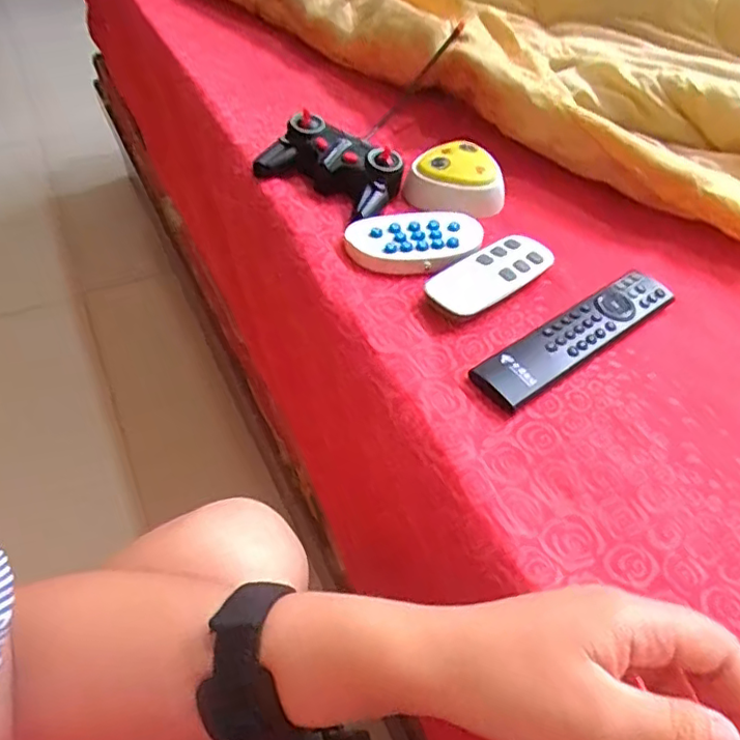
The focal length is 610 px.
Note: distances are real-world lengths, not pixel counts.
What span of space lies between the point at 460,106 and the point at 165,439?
1.066 meters

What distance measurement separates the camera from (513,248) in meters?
0.500

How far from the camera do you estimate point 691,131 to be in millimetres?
614

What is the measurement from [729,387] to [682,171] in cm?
20.4

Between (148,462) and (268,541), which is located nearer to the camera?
(268,541)

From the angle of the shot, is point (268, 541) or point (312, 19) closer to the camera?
point (268, 541)

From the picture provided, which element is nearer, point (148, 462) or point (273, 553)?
point (273, 553)

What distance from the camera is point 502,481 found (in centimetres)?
36.7

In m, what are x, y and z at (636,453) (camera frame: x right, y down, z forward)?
(0.169, 0.053, 0.386)

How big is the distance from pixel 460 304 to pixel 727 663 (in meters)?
0.291

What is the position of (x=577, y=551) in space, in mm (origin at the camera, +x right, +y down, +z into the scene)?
(116, 101, 340)

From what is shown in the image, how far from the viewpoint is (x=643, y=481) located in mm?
373

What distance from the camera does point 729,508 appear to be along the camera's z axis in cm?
36.3

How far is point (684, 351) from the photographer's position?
44.9cm

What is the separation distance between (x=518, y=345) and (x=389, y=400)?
4.09 inches

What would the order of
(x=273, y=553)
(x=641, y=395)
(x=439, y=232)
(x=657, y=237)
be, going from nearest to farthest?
(x=273, y=553), (x=641, y=395), (x=439, y=232), (x=657, y=237)

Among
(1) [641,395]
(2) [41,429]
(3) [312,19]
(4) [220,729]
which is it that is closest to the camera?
(4) [220,729]

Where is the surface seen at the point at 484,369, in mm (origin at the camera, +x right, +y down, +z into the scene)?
(79, 0, 421)

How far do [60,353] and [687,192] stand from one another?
1.179 m

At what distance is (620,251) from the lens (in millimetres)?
544

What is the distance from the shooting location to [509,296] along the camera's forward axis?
1.544 ft

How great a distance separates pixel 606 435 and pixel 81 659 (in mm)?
320

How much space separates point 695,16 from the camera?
77.7 centimetres
